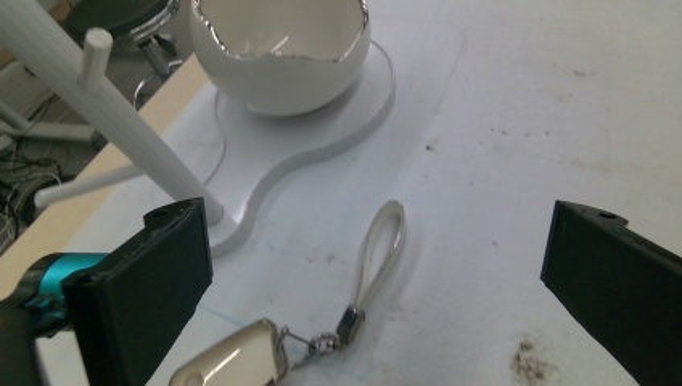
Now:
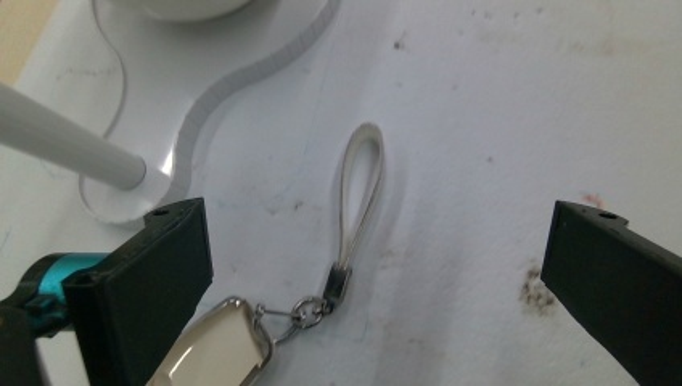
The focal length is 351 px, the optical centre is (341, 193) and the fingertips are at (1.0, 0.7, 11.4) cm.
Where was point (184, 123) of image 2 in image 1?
[258, 184]
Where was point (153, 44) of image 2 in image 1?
[249, 129]
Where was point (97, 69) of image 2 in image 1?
[206, 142]
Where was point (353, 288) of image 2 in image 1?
[363, 332]
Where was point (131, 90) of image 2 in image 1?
[226, 158]
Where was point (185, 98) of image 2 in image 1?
[262, 168]
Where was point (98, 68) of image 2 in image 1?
[207, 141]
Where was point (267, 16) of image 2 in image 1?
[332, 119]
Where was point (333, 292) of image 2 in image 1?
[345, 327]
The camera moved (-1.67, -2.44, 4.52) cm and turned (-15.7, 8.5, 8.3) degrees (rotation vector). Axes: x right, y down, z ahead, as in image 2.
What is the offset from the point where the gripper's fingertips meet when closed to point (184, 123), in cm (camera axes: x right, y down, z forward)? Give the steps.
Match in image 1: (258, 184)
Lens distortion: small, but there's too little parallax to triangulate reliably
Estimated depth: about 19.7 cm
Right of the camera = (x - centre x) * depth / focal length = (184 - 341) * 19.7 / 351 = -8.8 cm
Down from the camera = (y - centre y) * depth / focal length = (123 - 193) * 19.7 / 351 = -3.9 cm
From the fingertips = (right, down, depth) - fingertips = (-8.8, -3.9, 19.7) - (1.0, 0.7, 11.4) = (-9.8, -4.6, 8.3) cm
Is that point where the fingertips would close? no
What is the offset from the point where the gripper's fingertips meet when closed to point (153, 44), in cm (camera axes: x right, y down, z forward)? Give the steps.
Match in image 1: (249, 129)
Lens distortion: small
With the camera's turn undone = (249, 129) rotated by (15.7, -8.5, -8.3) degrees = (162, 36)
Shift in x = 162 - 153 = 9 px, too small to triangulate
Estimated depth: about 21.3 cm
Right of the camera: about -11.5 cm
Down from the camera: about -9.2 cm
From the fingertips = (right, down, depth) - fingertips = (-11.5, -9.2, 21.3) - (1.0, 0.7, 11.4) = (-12.5, -9.9, 9.9) cm
Is that point where the fingertips would close? no
